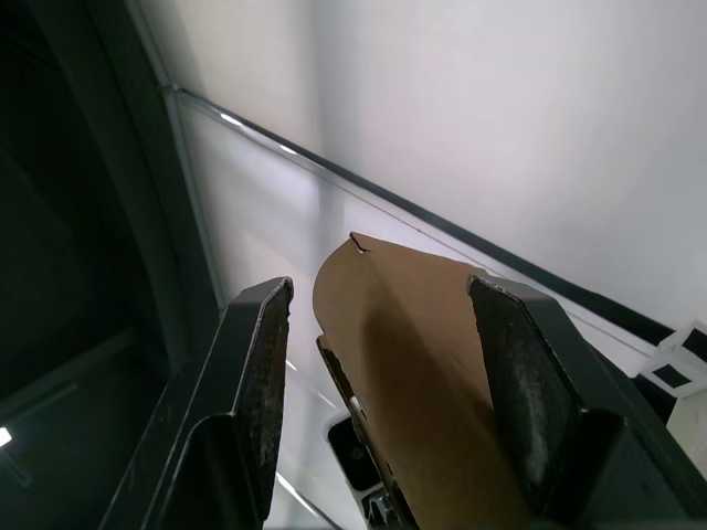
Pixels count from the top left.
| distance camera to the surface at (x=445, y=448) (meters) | 0.083 |
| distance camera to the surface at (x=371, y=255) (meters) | 0.126 |
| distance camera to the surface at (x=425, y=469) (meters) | 0.085 |
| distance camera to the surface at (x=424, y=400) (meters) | 0.091 |
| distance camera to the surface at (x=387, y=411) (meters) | 0.095 |
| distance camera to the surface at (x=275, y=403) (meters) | 0.082 |
